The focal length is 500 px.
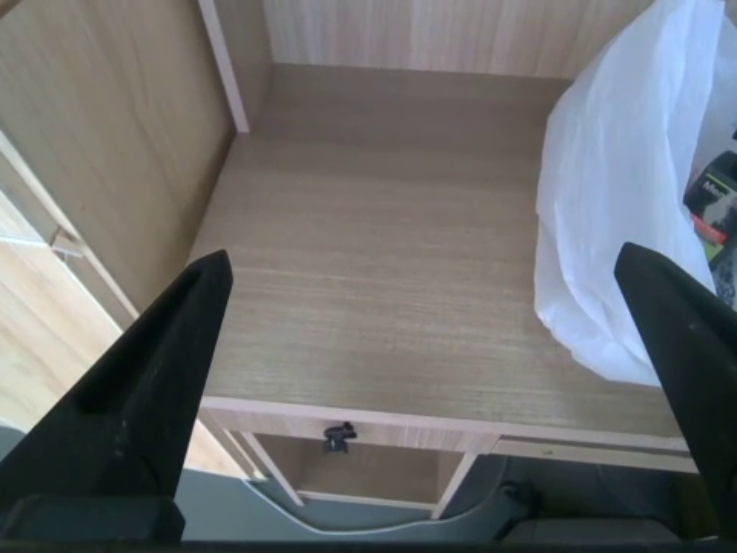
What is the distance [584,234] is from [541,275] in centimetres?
6.0

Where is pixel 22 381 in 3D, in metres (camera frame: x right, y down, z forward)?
(-0.454, 0.138, 0.658)

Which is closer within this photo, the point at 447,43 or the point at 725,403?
the point at 725,403

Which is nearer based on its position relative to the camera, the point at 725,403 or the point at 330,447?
the point at 725,403

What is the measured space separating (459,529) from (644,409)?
0.695m

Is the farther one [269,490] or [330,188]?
[269,490]

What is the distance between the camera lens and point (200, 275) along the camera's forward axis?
0.388 ft

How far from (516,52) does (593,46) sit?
89mm

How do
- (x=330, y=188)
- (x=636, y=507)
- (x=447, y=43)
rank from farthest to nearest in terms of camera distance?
(x=636, y=507) → (x=447, y=43) → (x=330, y=188)

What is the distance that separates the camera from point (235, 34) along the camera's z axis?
1.728 feet

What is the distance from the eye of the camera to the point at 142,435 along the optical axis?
84mm

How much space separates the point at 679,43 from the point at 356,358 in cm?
33.4

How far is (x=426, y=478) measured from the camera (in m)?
0.934

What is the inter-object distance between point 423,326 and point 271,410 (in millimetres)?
147

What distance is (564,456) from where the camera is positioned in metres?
0.507

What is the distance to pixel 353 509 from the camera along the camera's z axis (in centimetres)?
99.2

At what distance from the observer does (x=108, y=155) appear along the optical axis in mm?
397

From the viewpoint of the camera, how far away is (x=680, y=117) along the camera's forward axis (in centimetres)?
35.4

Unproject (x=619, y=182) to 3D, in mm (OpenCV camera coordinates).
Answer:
(186, -70, 372)

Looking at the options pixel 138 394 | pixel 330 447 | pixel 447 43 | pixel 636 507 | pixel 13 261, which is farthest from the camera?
pixel 636 507

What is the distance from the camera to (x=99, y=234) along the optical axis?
40.1 cm

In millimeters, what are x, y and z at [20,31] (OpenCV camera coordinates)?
(-207, -146, 302)

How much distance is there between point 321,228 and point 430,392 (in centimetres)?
19.9
